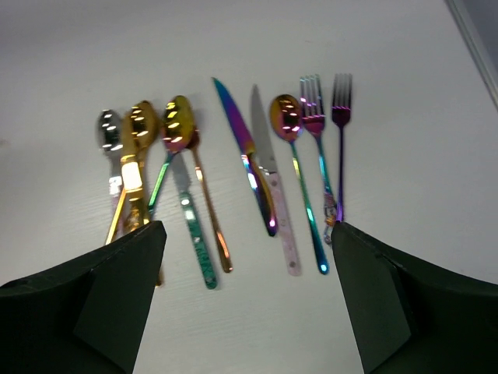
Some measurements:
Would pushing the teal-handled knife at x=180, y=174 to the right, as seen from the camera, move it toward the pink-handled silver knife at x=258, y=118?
yes
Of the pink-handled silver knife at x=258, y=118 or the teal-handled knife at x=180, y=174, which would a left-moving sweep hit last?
the teal-handled knife
